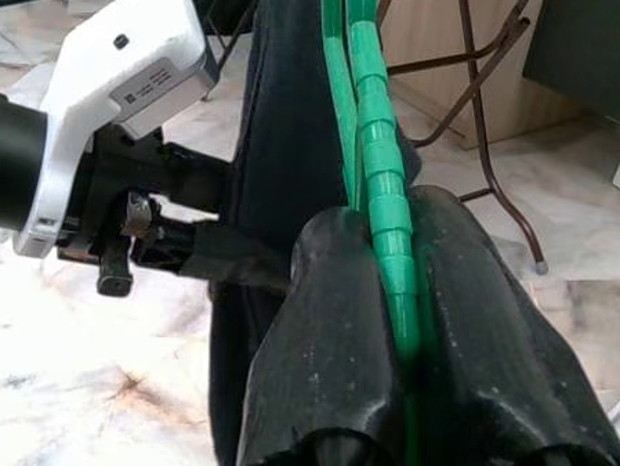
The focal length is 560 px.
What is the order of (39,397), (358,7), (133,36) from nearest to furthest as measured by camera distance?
(358,7) < (133,36) < (39,397)

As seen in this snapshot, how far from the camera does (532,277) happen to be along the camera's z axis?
1.254 meters

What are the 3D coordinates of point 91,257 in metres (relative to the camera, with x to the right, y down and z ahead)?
(-0.087, 0.010, 0.221)

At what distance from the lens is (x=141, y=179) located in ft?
0.698

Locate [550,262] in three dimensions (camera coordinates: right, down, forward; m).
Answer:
(0.570, 0.069, 1.297)

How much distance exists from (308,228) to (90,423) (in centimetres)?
98.4

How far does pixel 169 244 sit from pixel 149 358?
895 mm

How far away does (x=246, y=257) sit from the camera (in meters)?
0.226

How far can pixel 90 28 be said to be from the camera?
0.198 m

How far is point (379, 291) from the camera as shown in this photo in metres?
0.066

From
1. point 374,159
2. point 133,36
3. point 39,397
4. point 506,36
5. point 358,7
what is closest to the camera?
point 374,159

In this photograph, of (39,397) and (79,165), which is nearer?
(79,165)

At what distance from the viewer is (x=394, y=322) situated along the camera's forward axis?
0.220 feet

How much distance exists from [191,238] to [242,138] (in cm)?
4.5

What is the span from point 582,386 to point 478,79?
3.987 ft

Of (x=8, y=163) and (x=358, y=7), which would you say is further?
(x=8, y=163)

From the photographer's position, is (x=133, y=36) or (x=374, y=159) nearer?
(x=374, y=159)

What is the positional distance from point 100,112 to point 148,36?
0.097 ft

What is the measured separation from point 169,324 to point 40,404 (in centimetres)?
27.1

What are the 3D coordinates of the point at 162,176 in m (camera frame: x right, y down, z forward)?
(-0.058, -0.022, 0.218)

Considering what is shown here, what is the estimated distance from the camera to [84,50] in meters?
0.192

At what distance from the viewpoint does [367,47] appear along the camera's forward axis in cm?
10.4

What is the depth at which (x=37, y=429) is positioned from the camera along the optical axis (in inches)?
36.25
